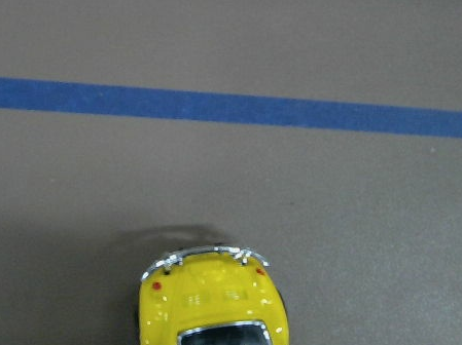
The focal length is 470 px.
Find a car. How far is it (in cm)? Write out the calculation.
Pixel: (212, 313)
Endpoints: (138, 322), (287, 322)
Apparent size = 287 - 138 = 149 px
Real size ≈ 4.4 cm
Distance from the camera = focal length × real size / apparent size = 470 × 4.4 / 149 = 13.9 cm
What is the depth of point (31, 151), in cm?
15.7
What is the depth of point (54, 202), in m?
0.158
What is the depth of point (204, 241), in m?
0.164
